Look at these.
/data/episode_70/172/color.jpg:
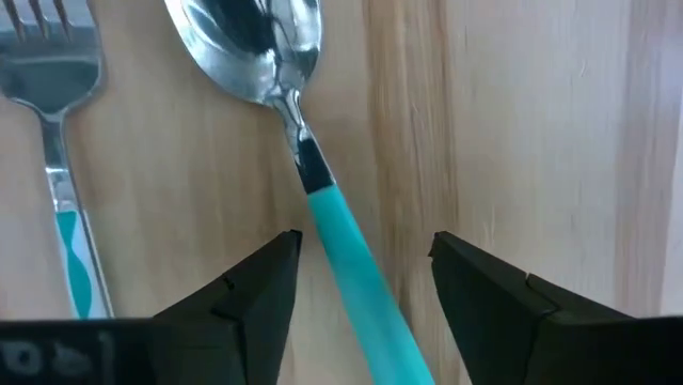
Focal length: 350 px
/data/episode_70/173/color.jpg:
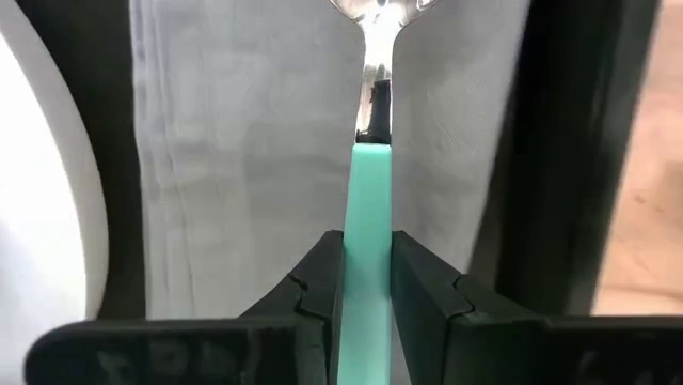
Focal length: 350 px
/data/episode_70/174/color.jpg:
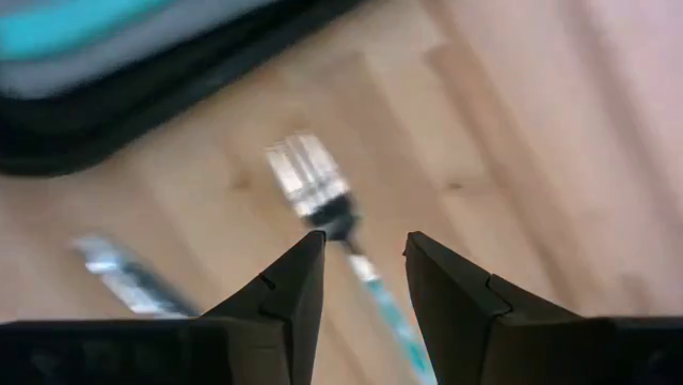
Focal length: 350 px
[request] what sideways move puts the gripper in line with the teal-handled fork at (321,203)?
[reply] 0.020 m to the left.
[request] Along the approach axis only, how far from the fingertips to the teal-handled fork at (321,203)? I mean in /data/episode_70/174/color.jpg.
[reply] 0.086 m.
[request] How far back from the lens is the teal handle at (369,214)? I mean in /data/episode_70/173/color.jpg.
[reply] 0.096 m.
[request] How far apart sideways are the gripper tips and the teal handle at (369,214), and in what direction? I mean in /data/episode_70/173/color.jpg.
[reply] 0.002 m to the left.
